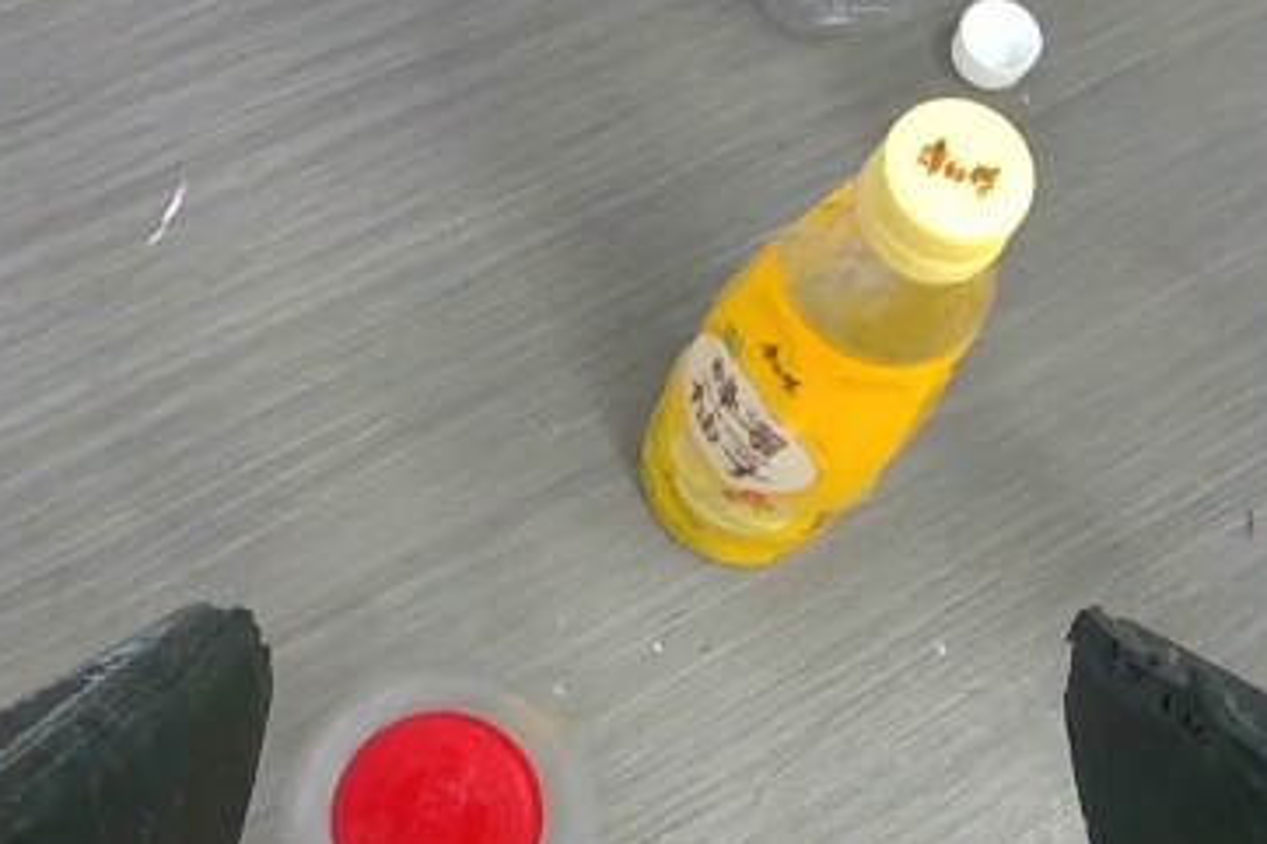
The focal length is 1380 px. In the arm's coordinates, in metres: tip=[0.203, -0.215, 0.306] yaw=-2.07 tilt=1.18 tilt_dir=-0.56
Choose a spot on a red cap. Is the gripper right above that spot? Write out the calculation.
Red cap: at (439, 800)
Where the gripper would land: (535, 795)
Gap right in the image ≈ -0.026 m
Gap up in the image ≈ -0.002 m
Image right, in the arm's axes = (cos(yaw), sin(yaw)) = (cos(-2.07), sin(-2.07)) = (-0.479, -0.878)
Image up, in the arm's axes = (-sin(yaw), cos(yaw)) = (0.878, -0.479)
Move = gap right · image right + gap up · image up = -0.026 · (-0.479, -0.878) + (-0.002) · (0.878, -0.479) = (0.011, 0.024) m
Goal = tip + move = (0.203, -0.215) + (0.011, 0.024) = (0.214, -0.191) m
Distance to move = √(0.011² + 0.024²) = 0.026 m
Lined up (within 0.02 m)? 0.026 ≥ 0.02, so no
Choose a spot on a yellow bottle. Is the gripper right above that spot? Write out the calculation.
Yellow bottle: at (820, 362)
Where the gripper would land: (535, 795)
Gap right in the image ≈ 0.051 m
Gap up in the image ≈ 0.084 m
Image right, in the arm's axes = (cos(yaw), sin(yaw)) = (cos(-2.07), sin(-2.07)) = (-0.479, -0.878)
Image up, in the arm's axes = (-sin(yaw), cos(yaw)) = (0.878, -0.479)
Move = gap right · image right + gap up · image up = 0.051 · (-0.479, -0.878) + 0.084 · (0.878, -0.479) = (0.049, -0.085) m
Goal = tip + move = (0.203, -0.215) + (0.049, -0.085) = (0.252, -0.300) m
Distance to move = √(0.049² + (-0.085)²) = 0.098 m
Lined up (within 0.02 m)? 0.098 ≥ 0.02, so no
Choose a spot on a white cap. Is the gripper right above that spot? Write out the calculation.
White cap: at (999, 40)
Where the gripper would land: (535, 795)
Gap right in the image ≈ 0.162 m
Gap up in the image ≈ 0.275 m
Image right, in the arm's axes = (cos(yaw), sin(yaw)) = (cos(-2.07), sin(-2.07)) = (-0.479, -0.878)
Image up, in the arm's axes = (-sin(yaw), cos(yaw)) = (0.878, -0.479)
Move = gap right · image right + gap up · image up = 0.162 · (-0.479, -0.878) + 0.275 · (0.878, -0.479) = (0.164, -0.274) m
Goal = tip + move = (0.203, -0.215) + (0.164, -0.274) = (0.367, -0.489) m
Distance to move = √(0.164² + (-0.274)²) = 0.319 m
Lined up (within 0.02 m)? 0.319 ≥ 0.02, so no
